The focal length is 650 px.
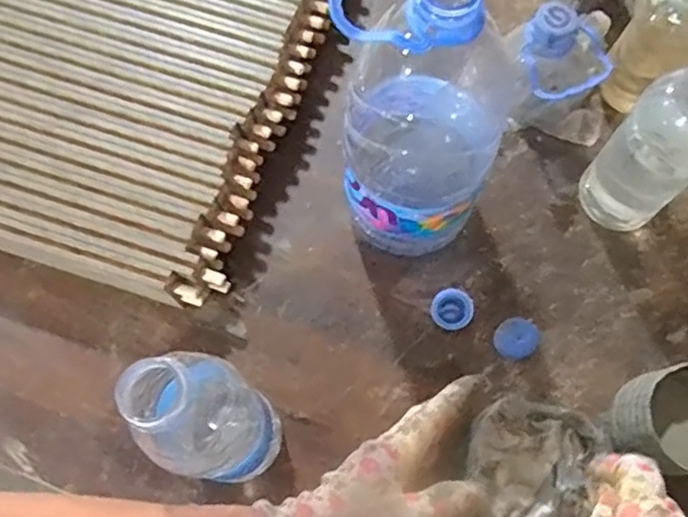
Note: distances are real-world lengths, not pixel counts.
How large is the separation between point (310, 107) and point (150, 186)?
155 mm

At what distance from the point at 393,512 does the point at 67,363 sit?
27.9 cm

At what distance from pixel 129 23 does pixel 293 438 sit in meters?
0.348

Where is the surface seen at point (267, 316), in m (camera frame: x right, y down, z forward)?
(-0.059, 0.045, 0.508)

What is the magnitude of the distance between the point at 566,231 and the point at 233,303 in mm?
271

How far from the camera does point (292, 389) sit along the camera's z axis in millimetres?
489

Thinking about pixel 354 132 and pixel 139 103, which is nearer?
pixel 354 132

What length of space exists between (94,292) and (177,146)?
127mm

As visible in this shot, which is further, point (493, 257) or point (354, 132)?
point (493, 257)

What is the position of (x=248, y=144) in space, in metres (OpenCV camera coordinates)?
(-0.072, -0.087, 0.506)

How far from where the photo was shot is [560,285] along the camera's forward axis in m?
0.509

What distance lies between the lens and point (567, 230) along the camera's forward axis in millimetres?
523

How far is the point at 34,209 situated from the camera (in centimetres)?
48.0

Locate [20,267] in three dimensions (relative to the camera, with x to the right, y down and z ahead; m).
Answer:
(-0.245, 0.007, 0.510)

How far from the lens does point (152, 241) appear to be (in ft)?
1.550

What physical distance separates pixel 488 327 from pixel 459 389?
0.307 ft

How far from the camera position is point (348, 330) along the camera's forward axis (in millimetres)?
502

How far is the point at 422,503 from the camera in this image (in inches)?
14.32

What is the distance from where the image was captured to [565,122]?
54.2cm

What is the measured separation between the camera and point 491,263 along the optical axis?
0.515 metres
